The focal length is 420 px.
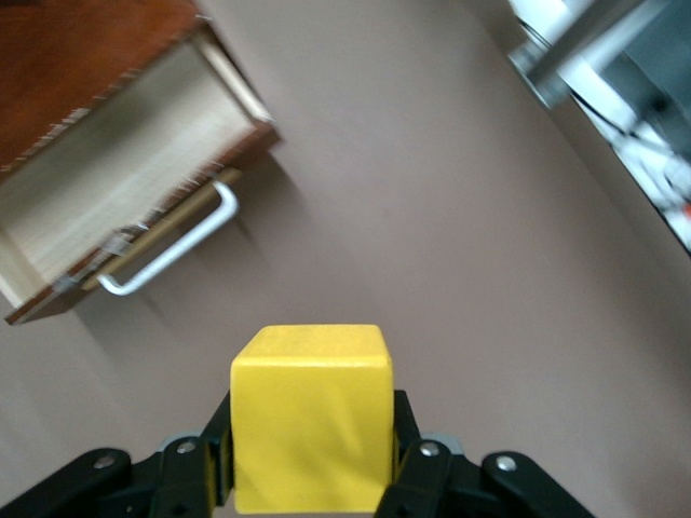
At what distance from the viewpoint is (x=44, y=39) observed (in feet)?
1.234

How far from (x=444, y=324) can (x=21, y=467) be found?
633 mm

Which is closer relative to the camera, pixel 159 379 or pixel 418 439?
pixel 418 439

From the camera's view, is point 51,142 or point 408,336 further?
point 408,336

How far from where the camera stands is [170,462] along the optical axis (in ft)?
0.359

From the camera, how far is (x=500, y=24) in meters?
0.582

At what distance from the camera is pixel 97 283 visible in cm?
44.3

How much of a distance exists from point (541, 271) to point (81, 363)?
663 millimetres

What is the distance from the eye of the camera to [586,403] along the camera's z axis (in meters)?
0.582

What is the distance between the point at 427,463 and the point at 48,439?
27.06 inches

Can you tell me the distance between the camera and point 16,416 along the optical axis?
1.936 feet

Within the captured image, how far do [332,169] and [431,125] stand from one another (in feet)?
0.499

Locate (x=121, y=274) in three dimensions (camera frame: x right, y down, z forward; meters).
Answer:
(-0.258, 0.016, 0.472)

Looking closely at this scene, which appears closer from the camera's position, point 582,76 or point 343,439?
point 343,439

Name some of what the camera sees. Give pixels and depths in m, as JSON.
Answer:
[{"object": "cube", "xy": [311, 419], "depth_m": 0.126}]

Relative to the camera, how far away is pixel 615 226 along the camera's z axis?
1.907ft

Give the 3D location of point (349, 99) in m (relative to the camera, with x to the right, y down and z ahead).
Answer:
(0.001, -0.226, 0.585)

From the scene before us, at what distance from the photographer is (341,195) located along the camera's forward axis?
1.919ft
